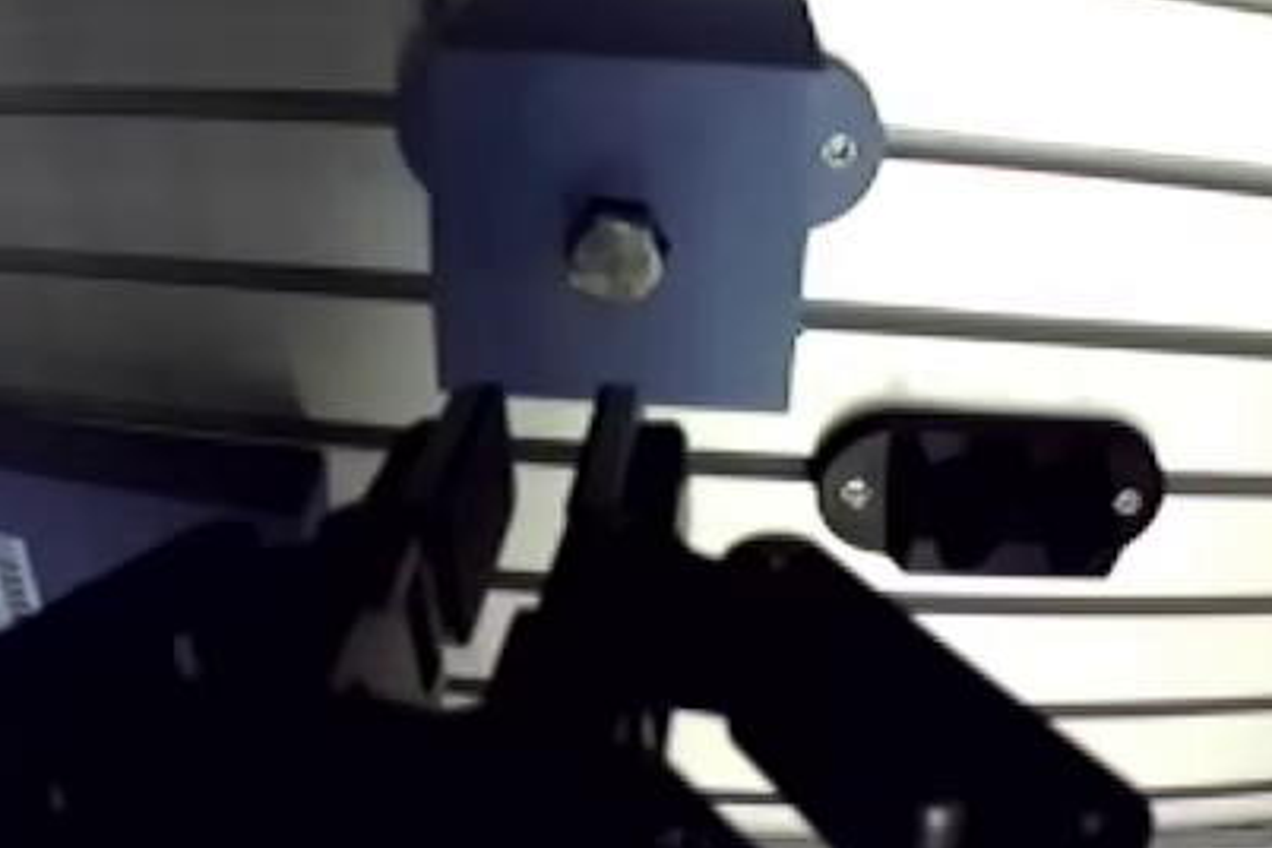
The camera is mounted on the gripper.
<question>Estimate the actual length of the black notched holder. No need to be exact. Use a full sentence.</question>
<answer>The real-world length of the black notched holder comes to approximately 104 mm.</answer>
